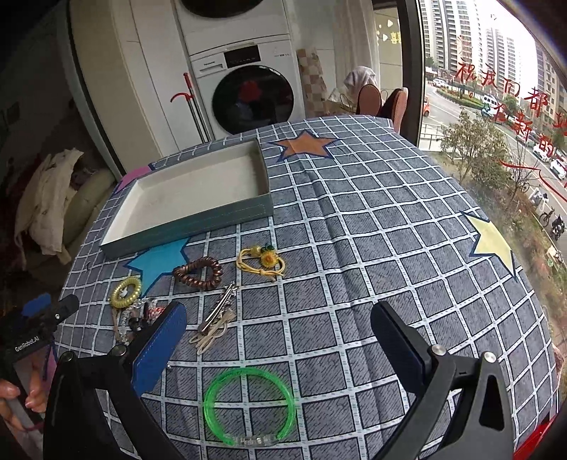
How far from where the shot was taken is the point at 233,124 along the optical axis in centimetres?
121.6

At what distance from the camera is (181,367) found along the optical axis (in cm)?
17.1

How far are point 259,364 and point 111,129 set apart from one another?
4.229 feet

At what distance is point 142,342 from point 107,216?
504 millimetres

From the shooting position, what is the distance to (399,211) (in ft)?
0.837

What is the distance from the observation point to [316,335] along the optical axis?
17.7 centimetres

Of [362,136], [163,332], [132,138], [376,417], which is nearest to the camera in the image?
[163,332]

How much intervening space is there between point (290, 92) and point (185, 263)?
128.9 cm

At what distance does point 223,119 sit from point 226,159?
0.988m

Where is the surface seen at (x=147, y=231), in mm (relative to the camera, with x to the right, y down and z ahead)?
(-180, -14, 266)

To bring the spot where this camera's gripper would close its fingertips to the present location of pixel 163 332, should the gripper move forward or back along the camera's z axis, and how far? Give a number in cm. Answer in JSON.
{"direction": "back", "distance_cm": 5.1}

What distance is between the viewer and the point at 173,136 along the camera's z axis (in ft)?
3.978

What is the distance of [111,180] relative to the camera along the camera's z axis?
38.69 inches

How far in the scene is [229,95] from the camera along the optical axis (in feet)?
3.502

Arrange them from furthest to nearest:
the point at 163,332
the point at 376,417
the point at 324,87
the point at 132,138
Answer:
the point at 324,87 > the point at 132,138 > the point at 376,417 > the point at 163,332

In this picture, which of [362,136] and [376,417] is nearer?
[376,417]

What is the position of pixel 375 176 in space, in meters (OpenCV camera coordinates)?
(0.157, -0.105, 0.312)

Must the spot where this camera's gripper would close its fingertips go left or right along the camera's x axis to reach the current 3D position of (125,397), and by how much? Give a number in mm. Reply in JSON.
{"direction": "left", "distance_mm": 46}

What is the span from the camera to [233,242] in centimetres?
26.8

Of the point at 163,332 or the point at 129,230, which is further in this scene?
the point at 129,230

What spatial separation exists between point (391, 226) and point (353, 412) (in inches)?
8.16

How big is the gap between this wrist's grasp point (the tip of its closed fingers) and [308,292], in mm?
83

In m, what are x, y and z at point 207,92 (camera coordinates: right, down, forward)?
(-0.417, -0.892, 1.025)

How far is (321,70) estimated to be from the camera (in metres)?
1.066

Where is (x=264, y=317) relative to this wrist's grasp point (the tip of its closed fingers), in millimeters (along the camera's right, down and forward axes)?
(-13, 34, 67)

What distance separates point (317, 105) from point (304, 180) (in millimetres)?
1245

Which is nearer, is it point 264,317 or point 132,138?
point 264,317
